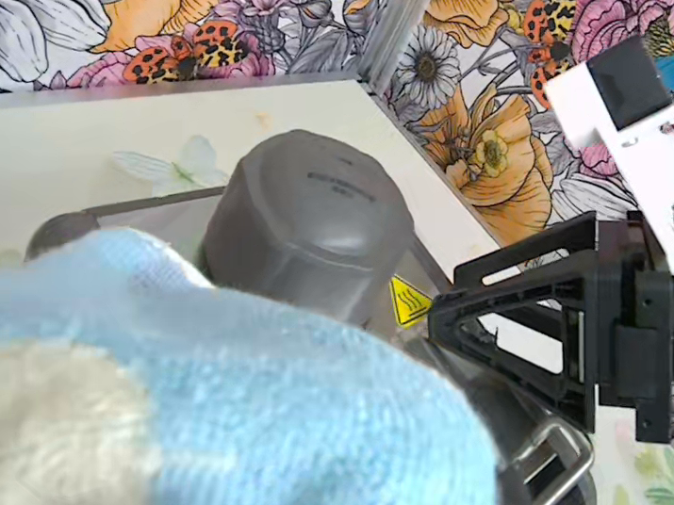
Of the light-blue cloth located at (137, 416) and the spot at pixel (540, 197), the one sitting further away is the spot at pixel (540, 197).
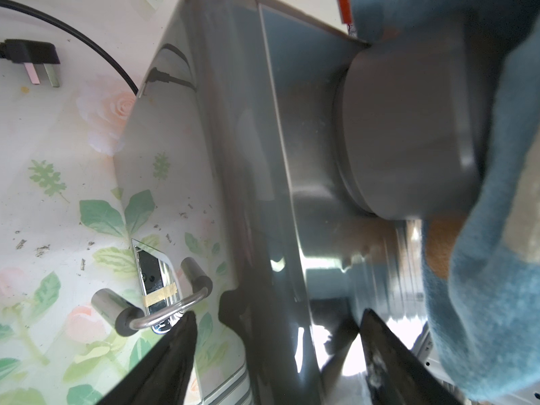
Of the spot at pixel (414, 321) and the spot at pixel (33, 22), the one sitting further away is the spot at pixel (33, 22).
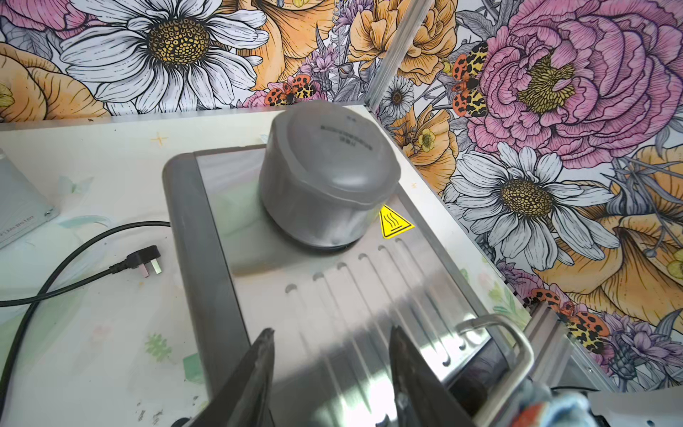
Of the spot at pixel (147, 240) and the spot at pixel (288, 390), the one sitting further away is the spot at pixel (147, 240).
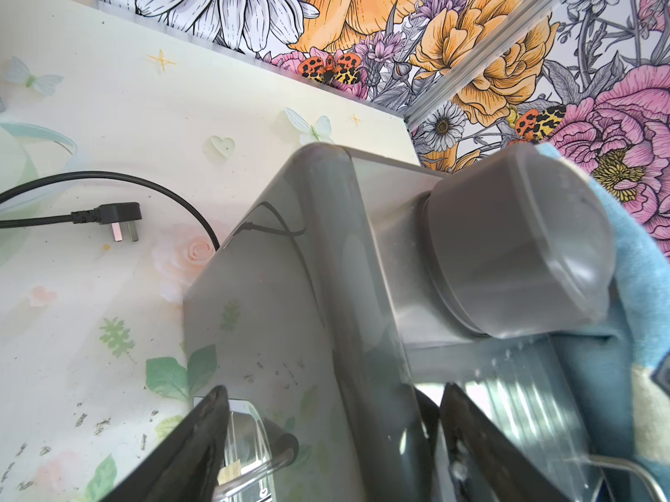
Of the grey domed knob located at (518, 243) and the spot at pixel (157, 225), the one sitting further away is the spot at pixel (157, 225).
